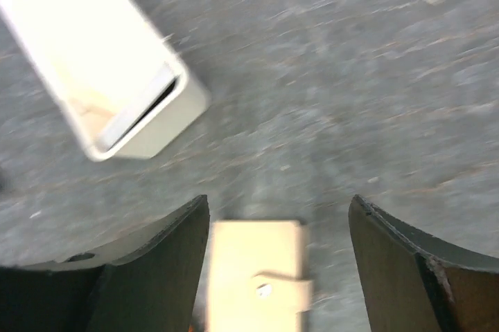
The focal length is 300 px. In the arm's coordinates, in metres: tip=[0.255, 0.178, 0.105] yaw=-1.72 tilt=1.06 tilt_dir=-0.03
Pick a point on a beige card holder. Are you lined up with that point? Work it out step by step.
Beige card holder: at (260, 290)
Going straight down, the gripper lands at: (306, 206)
Error right in the image ≈ -0.033 m
Error up in the image ≈ -0.064 m
Image right, in the arm's axes = (cos(yaw), sin(yaw)) = (cos(-1.72), sin(-1.72)) = (-0.149, -0.989)
Image up, in the arm's axes = (-sin(yaw), cos(yaw)) = (0.989, -0.149)
Move = error right × image right + error up × image up = -0.033 × (-0.149, -0.989) + (-0.064) × (0.989, -0.149) = (-0.058, 0.042) m
Target = tip + move = (0.255, 0.178) + (-0.058, 0.042) = (0.197, 0.220) m
Length of the move = √((-0.058)² + 0.042²) = 0.072 m
Lined up (within 0.02 m)? 0.072 ≥ 0.02, so no
